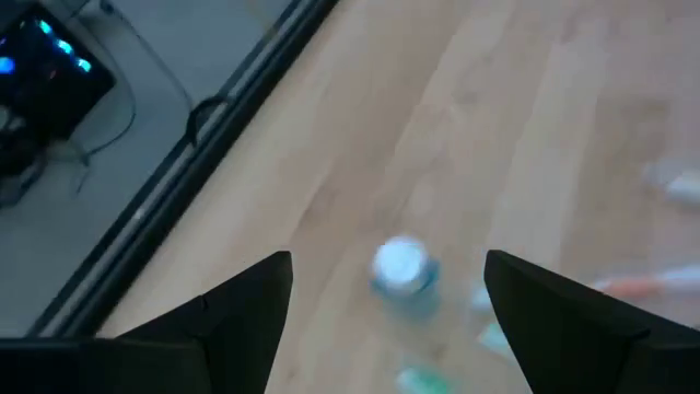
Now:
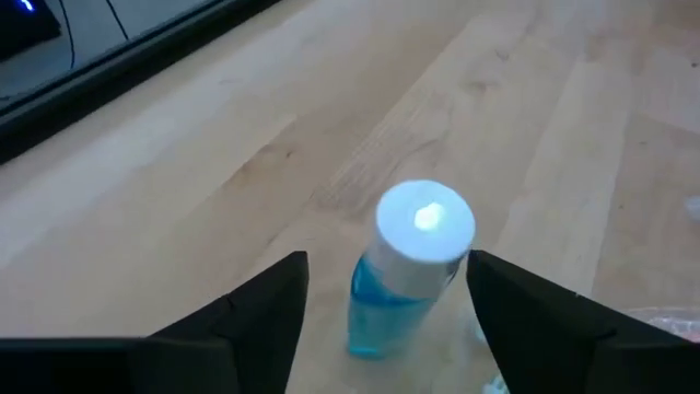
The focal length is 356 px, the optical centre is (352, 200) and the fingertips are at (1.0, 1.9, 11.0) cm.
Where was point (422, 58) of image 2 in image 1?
[419, 79]
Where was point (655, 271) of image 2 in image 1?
[611, 235]
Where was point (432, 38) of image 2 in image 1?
[426, 55]
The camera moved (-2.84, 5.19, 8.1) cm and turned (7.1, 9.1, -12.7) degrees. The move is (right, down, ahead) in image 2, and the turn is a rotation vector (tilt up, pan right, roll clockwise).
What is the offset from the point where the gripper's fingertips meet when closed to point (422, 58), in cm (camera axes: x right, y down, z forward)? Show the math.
Same point in image 1: (419, 79)
Lens distortion: small
Without the rotation = (419, 79) rotated by (-7.1, -9.1, 12.7) degrees = (380, 139)
Parallax in y = 139 - 58 = 81 px
Pixels from centre = 139 - 200 = -61 px
Depth = (focal length × move down - pixels from centre × move ahead) / parallax = (356 × 5.19 - (-61) × 8.1) / 81 = (1847.64 - (-494.1)) / 81 = 2341.74 / 81 = 28.9 cm
Right of the camera = (x - centre x) × depth / focal length = (422 - 352) × 28.9 / 356 = 5.7 cm
Down from the camera = (y - centre y) × depth / focal length = (58 - 200) × 28.9 / 356 = -11.5 cm
From the fingertips = (right, down, depth) - fingertips = (5.7, -11.5, 28.9) - (1.0, 1.9, 11.0) = (4.7, -13.4, 17.9) cm
If I closed now, would that point be between the fingertips? no
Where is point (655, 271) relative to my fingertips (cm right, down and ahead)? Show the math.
Same point in image 1: (611, 235)
Lens distortion: small
Without the rotation = (611, 235) rotated by (-7.1, -9.1, 12.7) degrees = (522, 322)
Parallax in x = 522 - 655 = -133 px
Pixels from centre = 522 - 352 = 170 px
Depth = (focal length × move right - pixels from centre × move ahead) / parallax = (356 × (-2.84) - 170 × 8.1) / (-133) = (-1011.04 - 1377) / (-133) = -2388.04 / (-133) = 18.0 cm
Right of the camera ≈ 15.6 cm
Down from the camera ≈ 3.7 cm
From the fingertips = (right, down, depth) - fingertips = (15.6, 3.7, 18.0) - (1.0, 1.9, 11.0) = (14.6, 1.8, 7.0) cm
If I closed now, would that point be between the fingertips? no
